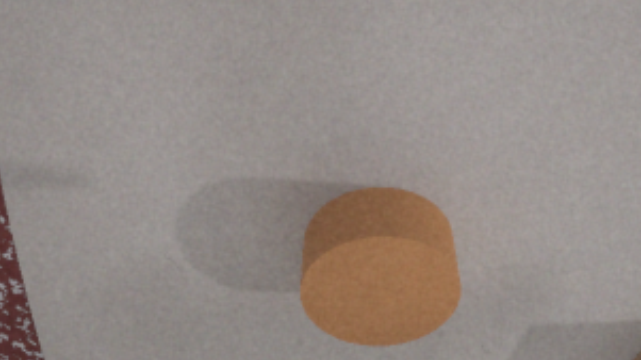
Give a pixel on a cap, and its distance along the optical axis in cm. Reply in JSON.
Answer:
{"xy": [380, 267], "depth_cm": 13.6}

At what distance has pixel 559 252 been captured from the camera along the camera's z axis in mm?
154

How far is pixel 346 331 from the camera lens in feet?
0.488

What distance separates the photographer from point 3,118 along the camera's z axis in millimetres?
136

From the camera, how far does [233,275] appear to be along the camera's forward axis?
0.529 ft

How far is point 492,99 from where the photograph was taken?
0.426 ft

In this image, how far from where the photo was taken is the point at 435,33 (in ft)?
0.400
